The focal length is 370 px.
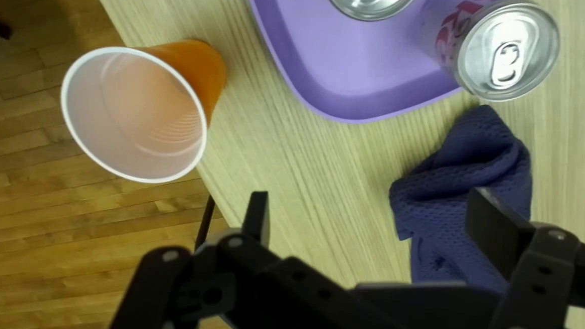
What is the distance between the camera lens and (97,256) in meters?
1.54

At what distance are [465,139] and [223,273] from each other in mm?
281

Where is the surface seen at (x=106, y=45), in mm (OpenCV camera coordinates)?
(-548, -353, 1102)

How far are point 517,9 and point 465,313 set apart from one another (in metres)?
0.18

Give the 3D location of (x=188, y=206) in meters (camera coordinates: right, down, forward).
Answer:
(-0.379, 0.153, 1.350)

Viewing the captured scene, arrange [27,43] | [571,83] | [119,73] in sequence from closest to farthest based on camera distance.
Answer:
[119,73], [571,83], [27,43]

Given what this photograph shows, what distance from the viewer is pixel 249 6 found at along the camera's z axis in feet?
1.00

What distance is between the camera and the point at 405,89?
1.048 feet

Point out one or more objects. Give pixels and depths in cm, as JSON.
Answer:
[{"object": "silver cola can", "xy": [507, 61], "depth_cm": 20.3}, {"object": "purple tray", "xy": [356, 81], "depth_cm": 32.2}, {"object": "orange cup", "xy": [134, 116], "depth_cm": 27.8}, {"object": "dark blue cloth", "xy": [456, 201], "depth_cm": 30.7}]

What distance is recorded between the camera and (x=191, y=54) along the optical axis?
26.7 cm

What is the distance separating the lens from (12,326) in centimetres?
185.7

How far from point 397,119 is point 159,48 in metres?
0.21

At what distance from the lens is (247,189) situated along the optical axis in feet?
1.29

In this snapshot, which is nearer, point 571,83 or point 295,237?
point 571,83

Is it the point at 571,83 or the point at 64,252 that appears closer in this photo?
the point at 571,83

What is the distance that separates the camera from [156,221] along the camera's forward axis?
4.610ft

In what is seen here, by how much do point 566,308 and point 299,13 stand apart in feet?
0.91

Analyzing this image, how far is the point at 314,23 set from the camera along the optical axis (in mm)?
305
